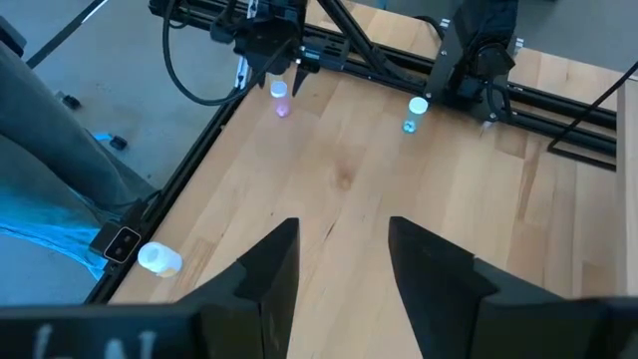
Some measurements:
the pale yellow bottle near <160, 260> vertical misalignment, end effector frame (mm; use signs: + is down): 185
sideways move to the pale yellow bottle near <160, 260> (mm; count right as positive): -209
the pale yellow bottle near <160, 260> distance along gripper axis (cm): 24.2
